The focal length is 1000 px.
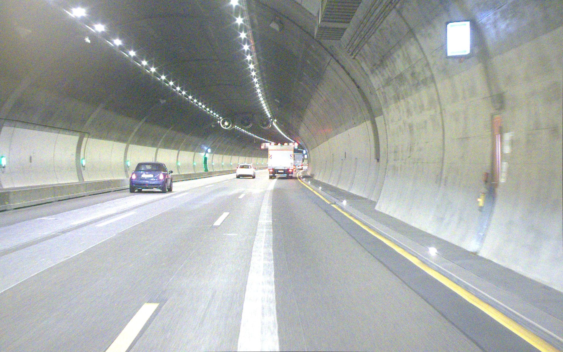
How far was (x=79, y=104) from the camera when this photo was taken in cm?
5804

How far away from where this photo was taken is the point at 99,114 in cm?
6535

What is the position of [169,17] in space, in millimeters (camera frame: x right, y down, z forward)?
(-5180, -7245, 47388)

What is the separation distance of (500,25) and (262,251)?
5.50m

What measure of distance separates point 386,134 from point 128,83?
102 feet

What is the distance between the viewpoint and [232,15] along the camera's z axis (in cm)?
4393

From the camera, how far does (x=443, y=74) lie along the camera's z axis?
64.6ft

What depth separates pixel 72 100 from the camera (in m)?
55.8

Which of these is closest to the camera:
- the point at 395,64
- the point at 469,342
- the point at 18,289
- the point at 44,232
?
the point at 469,342

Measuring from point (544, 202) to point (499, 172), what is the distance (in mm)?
2907

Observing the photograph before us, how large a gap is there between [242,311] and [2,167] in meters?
38.4

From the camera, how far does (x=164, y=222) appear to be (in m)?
24.1

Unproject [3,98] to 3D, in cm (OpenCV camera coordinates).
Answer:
(-1206, -320, 4388)

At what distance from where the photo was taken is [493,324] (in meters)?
9.47

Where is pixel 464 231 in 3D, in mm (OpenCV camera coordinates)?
(3170, 1005, 17202)

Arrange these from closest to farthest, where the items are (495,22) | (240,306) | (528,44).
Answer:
(240,306) < (528,44) < (495,22)

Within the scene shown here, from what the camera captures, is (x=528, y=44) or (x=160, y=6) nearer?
(x=528, y=44)

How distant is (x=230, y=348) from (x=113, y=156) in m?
69.0

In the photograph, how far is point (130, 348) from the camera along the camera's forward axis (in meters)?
8.19

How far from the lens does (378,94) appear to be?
114 feet

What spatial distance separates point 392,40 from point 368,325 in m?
14.8

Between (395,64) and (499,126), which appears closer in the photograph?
(499,126)

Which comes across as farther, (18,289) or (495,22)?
(495,22)
